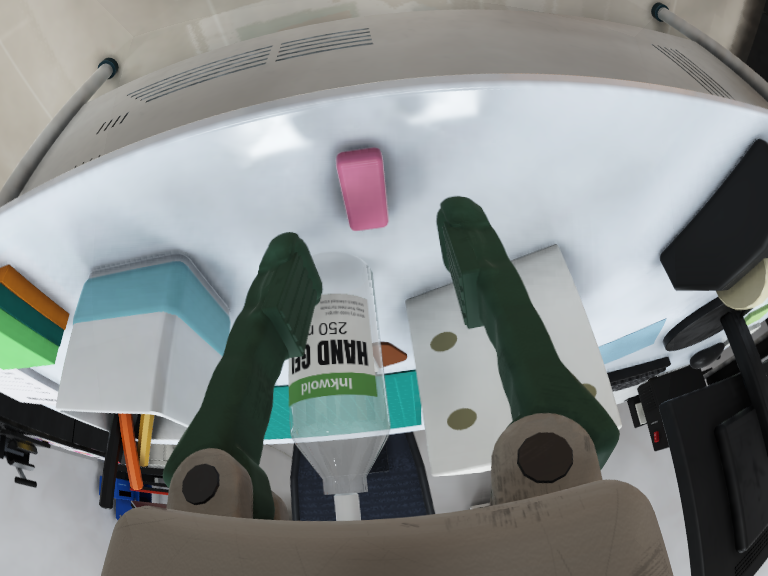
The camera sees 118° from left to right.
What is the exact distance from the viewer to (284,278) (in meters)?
0.11

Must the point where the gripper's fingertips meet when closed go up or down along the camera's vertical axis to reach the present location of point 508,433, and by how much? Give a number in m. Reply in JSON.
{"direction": "down", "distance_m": 0.038}

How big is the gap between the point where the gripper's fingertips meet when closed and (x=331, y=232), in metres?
0.07

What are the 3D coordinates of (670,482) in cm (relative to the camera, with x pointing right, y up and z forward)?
(172.7, -117.2, 154.9)

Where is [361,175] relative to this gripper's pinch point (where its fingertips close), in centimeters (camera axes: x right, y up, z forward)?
(-0.7, 3.4, 1.8)

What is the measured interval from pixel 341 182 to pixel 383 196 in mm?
21

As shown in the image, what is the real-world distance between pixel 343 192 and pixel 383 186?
18 millimetres

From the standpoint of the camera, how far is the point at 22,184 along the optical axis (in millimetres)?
406

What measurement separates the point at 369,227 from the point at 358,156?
0.04 meters

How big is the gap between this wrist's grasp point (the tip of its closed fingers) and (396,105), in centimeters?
6.0

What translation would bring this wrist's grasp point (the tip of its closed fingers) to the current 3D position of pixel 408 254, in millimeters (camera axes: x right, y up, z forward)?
(18, 7, 88)

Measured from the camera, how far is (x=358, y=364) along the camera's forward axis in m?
0.18

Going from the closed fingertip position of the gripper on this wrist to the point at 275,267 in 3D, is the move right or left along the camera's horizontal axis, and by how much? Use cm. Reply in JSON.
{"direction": "left", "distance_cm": 3.4}

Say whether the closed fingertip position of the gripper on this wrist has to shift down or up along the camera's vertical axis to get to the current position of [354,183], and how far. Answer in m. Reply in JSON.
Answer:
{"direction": "up", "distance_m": 0.032}

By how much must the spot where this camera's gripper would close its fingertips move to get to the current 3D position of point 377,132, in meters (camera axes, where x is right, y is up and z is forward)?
(0.000, 0.052, 0.012)

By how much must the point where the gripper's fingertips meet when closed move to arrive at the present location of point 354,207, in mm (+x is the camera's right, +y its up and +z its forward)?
(-11, 24, 34)

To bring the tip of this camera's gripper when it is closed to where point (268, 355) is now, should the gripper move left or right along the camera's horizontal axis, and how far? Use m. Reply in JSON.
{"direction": "left", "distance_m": 0.030}

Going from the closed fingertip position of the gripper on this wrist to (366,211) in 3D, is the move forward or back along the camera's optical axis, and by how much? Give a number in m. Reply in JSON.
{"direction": "forward", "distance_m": 0.037}

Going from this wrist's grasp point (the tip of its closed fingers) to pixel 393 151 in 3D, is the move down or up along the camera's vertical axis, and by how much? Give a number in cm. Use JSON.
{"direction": "up", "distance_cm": 4.7}

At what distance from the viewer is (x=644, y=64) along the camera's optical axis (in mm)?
416
